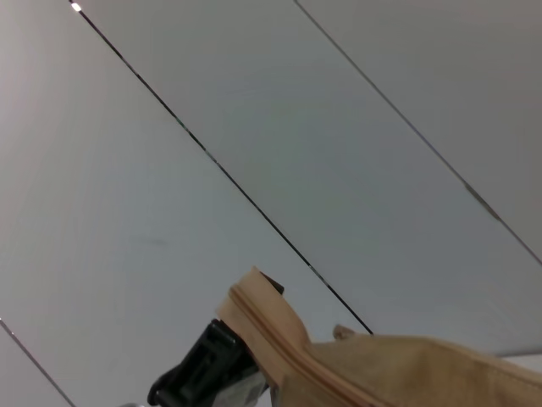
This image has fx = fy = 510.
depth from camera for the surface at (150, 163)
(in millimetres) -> approx. 664 millimetres
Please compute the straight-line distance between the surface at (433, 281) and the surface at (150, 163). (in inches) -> approx. 15.1 inches
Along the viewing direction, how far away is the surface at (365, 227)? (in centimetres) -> approx. 62.3 centimetres
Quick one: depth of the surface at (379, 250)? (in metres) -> approx. 0.626 metres
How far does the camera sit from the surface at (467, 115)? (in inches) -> approx. 21.9 inches
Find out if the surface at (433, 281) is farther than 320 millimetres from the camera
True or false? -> true
